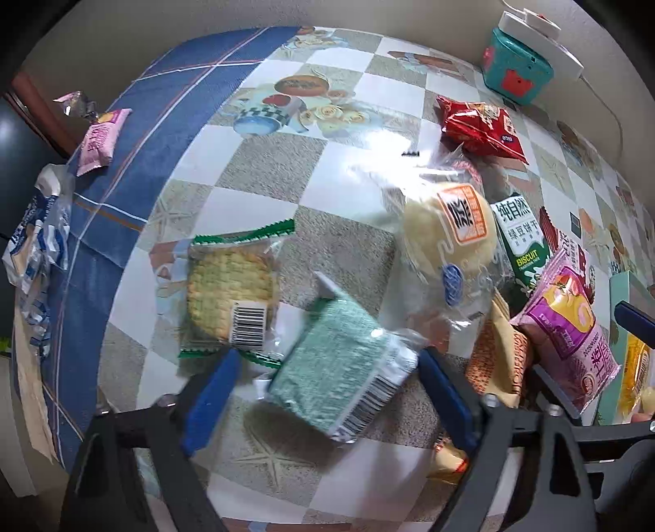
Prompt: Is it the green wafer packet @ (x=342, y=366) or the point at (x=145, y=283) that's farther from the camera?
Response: The point at (x=145, y=283)

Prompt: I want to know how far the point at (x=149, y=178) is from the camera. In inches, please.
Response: 6 inches

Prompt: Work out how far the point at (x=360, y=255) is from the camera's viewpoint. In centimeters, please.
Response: 15 centimeters

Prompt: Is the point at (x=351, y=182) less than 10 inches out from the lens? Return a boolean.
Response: True

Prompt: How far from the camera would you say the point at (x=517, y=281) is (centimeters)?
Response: 12 centimeters

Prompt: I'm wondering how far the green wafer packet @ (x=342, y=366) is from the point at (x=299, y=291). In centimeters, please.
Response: 5 centimeters

